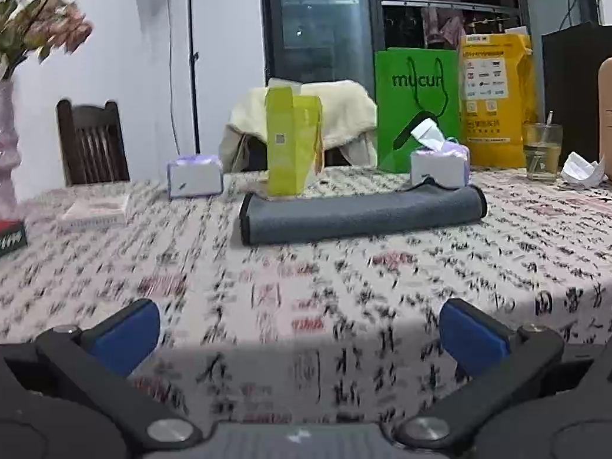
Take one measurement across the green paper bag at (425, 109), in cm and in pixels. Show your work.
Actual size: about 19.0 cm
Opposite edges: (377, 111), (460, 108)
Size in pixels = sqrt((460 - 377)^2 + (111 - 108)^2) = 83 px
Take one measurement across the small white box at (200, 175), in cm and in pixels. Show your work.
Actual size: about 10.0 cm
Opposite edges: (167, 177), (222, 174)
Size in pixels = sqrt((222 - 167)^2 + (177 - 174)^2) = 55 px
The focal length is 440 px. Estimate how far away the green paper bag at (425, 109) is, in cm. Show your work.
Distance = focal length * actual size / size in pixels = 440 * 19.0 / 83 = 100.7 cm
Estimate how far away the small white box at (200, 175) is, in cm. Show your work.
Distance = focal length * actual size / size in pixels = 440 * 10.0 / 55 = 80.0 cm
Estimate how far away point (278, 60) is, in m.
2.394
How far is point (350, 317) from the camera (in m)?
0.301
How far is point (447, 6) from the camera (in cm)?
333.9
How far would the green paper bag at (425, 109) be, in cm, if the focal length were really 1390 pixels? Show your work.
Distance = focal length * actual size / size in pixels = 1390 * 19.0 / 83 = 318.2 cm
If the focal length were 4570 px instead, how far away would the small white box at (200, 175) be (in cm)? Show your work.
Distance = focal length * actual size / size in pixels = 4570 * 10.0 / 55 = 830.9 cm
